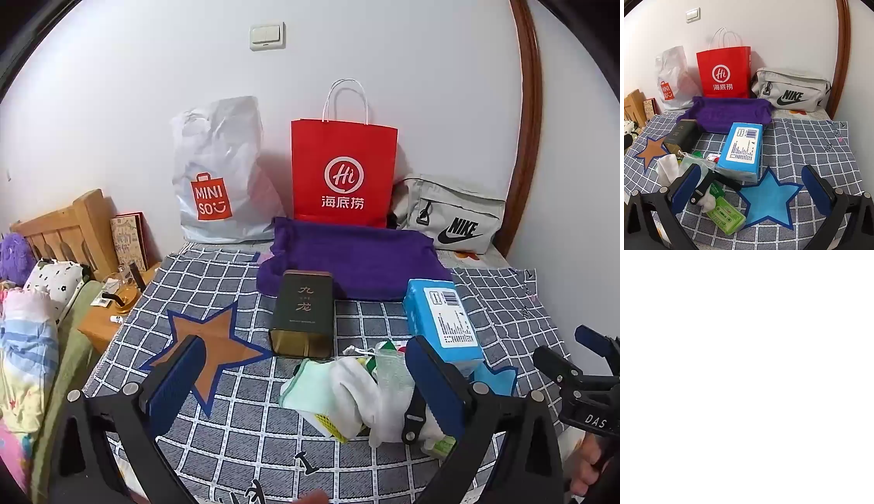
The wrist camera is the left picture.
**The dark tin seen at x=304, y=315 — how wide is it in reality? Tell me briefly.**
Something like 79 millimeters.

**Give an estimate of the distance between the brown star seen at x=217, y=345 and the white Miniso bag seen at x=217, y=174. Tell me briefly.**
It comes to 309 millimeters.

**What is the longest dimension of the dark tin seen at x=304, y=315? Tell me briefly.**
Roughly 128 millimeters at its longest.

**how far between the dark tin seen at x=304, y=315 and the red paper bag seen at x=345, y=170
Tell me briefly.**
Best guess: 336 millimeters.

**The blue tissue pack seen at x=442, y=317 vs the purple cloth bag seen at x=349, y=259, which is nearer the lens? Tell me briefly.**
The blue tissue pack, it seems.

